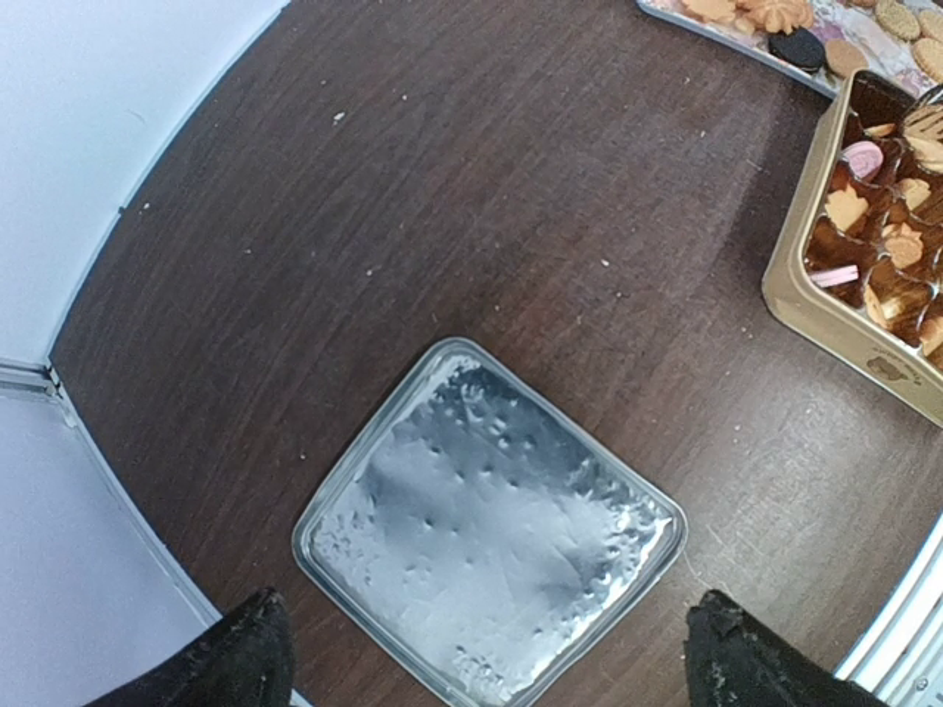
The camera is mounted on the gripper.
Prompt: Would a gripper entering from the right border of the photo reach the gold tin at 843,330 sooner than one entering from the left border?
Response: Yes

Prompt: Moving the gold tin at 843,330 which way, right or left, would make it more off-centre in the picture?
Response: Right

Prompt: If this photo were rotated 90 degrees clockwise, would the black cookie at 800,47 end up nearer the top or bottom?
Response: Bottom

